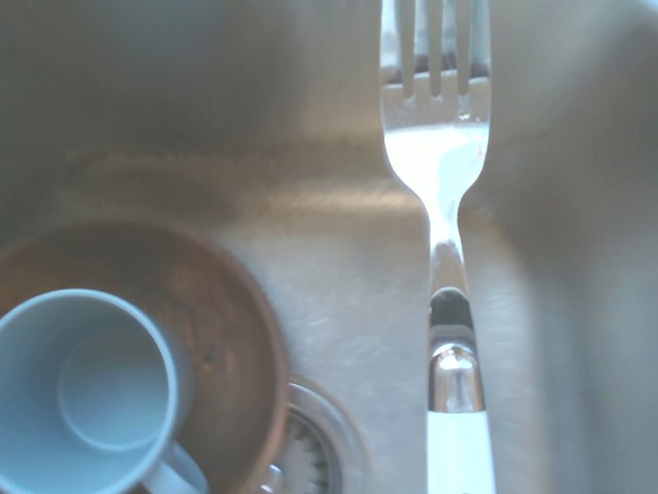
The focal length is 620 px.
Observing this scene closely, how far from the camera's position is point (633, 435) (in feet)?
0.91

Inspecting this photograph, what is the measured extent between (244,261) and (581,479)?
0.729 feet

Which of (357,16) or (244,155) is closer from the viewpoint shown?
(357,16)

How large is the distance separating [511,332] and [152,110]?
24.4cm

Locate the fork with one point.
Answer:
(444, 257)

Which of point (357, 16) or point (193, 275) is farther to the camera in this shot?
point (193, 275)

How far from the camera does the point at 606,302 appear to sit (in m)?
0.30

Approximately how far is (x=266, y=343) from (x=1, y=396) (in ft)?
0.42

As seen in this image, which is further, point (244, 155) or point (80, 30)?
point (244, 155)

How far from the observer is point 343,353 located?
0.38 m

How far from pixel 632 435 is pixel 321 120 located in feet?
0.74

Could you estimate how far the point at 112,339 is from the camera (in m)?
0.35

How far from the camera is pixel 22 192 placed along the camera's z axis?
14.88 inches

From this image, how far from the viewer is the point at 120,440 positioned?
343 millimetres

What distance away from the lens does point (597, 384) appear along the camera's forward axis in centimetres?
31.0

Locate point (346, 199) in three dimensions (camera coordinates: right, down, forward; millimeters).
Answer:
(10, -27, 393)

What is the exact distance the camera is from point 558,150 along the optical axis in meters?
0.31

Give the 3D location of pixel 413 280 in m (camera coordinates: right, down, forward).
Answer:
(0.051, 0.024, 0.382)
